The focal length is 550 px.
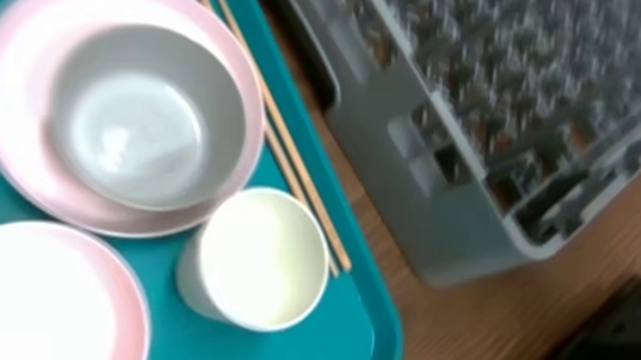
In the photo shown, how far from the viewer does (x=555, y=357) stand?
47.9 centimetres

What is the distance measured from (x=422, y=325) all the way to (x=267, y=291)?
0.589 ft

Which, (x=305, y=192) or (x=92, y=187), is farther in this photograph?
(x=305, y=192)

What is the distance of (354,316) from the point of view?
409mm

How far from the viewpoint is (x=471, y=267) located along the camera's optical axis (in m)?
0.407

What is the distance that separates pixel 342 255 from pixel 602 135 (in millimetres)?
300

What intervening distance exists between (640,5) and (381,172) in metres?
0.416

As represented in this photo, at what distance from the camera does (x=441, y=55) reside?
1.698 feet

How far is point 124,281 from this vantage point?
29.6cm

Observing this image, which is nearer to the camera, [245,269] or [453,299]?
[245,269]

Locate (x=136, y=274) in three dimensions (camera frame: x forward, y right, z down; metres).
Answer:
(0.342, -0.117, 0.060)

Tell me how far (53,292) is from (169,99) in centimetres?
15.0

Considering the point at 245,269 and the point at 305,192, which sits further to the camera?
the point at 305,192

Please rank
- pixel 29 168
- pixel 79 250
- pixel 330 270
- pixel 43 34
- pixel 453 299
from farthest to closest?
pixel 453 299 → pixel 330 270 → pixel 43 34 → pixel 29 168 → pixel 79 250

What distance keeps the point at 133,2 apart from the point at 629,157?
0.413 m

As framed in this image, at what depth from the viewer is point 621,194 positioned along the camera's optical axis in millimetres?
602

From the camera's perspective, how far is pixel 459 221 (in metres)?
0.397

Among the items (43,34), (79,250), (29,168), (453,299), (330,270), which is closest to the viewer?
(79,250)

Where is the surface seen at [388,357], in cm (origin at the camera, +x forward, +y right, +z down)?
(40.2, 4.9, 13.0)

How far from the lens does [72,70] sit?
0.317 m

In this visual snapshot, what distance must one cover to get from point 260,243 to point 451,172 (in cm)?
14.7

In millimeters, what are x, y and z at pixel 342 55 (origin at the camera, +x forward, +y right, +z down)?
(411, 15, -91)

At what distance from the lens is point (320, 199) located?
1.383 ft
